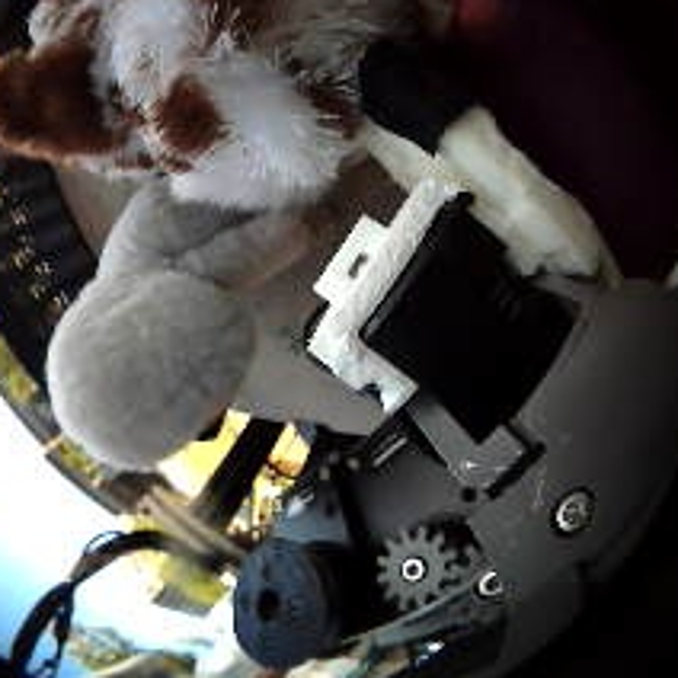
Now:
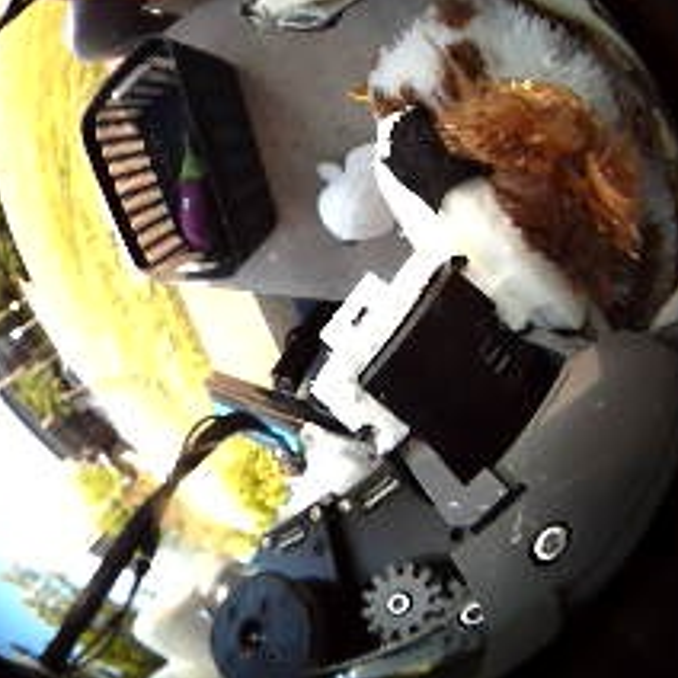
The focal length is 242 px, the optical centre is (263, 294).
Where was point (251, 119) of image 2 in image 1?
[74, 211]
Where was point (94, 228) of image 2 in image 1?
hidden
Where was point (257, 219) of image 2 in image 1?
hidden
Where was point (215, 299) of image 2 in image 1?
hidden
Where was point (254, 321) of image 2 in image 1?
hidden
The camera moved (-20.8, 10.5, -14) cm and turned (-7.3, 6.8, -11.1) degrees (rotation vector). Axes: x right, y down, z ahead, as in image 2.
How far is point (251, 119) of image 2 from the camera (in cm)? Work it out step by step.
Match in image 1: (74, 211)
Lens distortion: too large to triangulate
Depth ≈ 33.1 cm
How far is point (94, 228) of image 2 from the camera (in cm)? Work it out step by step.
Match in image 1: hidden, so can't triangulate
Depth ≈ 192.8 cm
